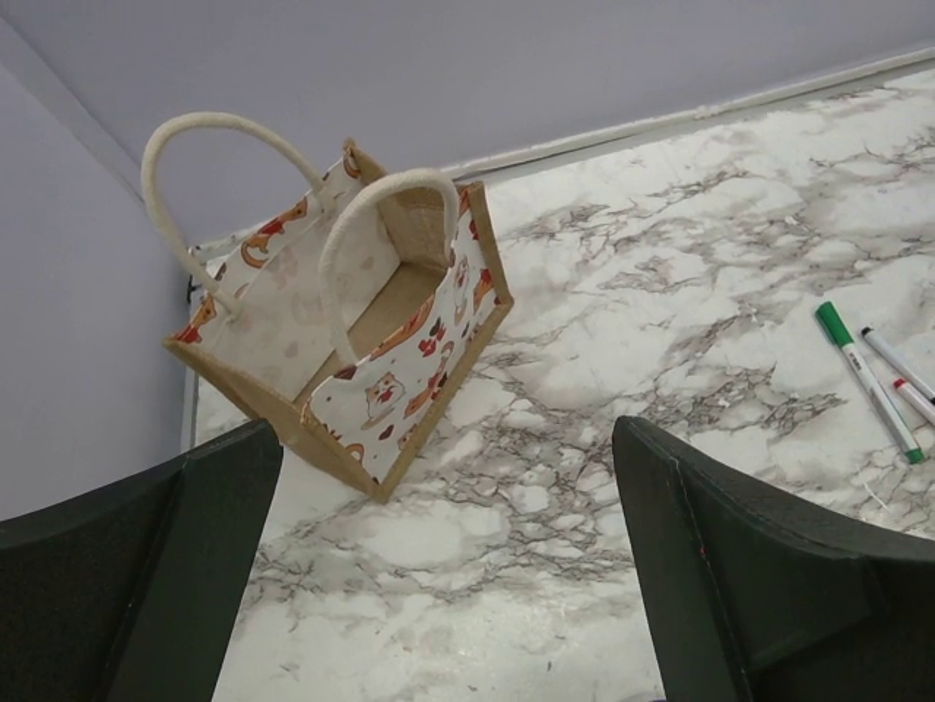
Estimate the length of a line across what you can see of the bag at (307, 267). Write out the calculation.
Physical size ~ 28.8 cm
Edges: (144, 162), (467, 370)
Apparent size = sqrt((467 - 144)**2 + (370 - 162)**2) = 384 px
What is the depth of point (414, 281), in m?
0.57
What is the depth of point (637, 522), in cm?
13.0
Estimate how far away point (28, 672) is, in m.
0.07
